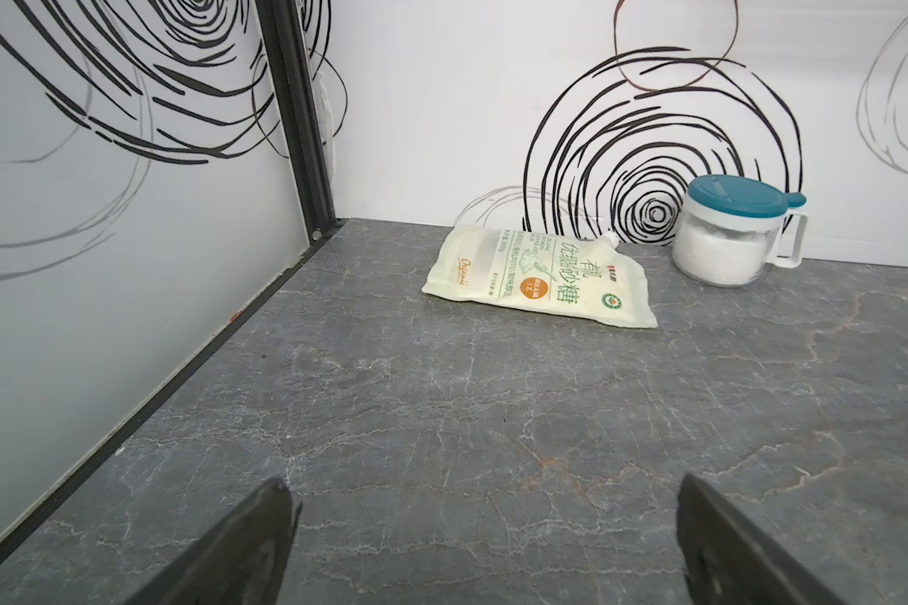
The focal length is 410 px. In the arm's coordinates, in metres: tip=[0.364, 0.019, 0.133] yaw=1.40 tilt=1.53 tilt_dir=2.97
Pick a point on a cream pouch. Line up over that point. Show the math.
Cream pouch: pixel (537, 281)
Going straight down, the gripper lands: below the image
Gap right in the image ~ 0.054 m
Gap up in the image ~ 0.270 m
Image right, in the arm's axes = (cos(yaw), sin(yaw)) = (cos(1.40), sin(1.40)) = (0.170, 0.985)
Image up, in the arm's axes = (-sin(yaw), cos(yaw)) = (-0.985, 0.170)
Move = gap right * image right + gap up * image up = 0.054 * (0.170, 0.985) + 0.270 * (-0.985, 0.170) = (-0.257, 0.099) m
Target = tip + move = (0.364, 0.019) + (-0.257, 0.099) = (0.107, 0.118) m
Length of the move = sqrt((-0.257)**2 + 0.099**2) = 0.275 m
Lined up before the move (within 0.02 m)? 0.275 >= 0.02, so no
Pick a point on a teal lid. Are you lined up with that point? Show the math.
Teal lid: pixel (738, 195)
Going straight down, the gripper lands: below the image
Gap right in the image ~ 0.238 m
Gap up in the image ~ 0.302 m
Image right, in the arm's axes = (cos(yaw), sin(yaw)) = (cos(1.40), sin(1.40)) = (0.170, 0.985)
Image up, in the arm's axes = (-sin(yaw), cos(yaw)) = (-0.985, 0.170)
Move = gap right * image right + gap up * image up = 0.238 * (0.170, 0.985) + 0.302 * (-0.985, 0.170) = (-0.257, 0.286) m
Target = tip + move = (0.364, 0.019) + (-0.257, 0.286) = (0.107, 0.305) m
Length of the move = sqrt((-0.257)**2 + 0.286**2) = 0.385 m
Lined up (within 0.02 m)? 0.385 >= 0.02, so no
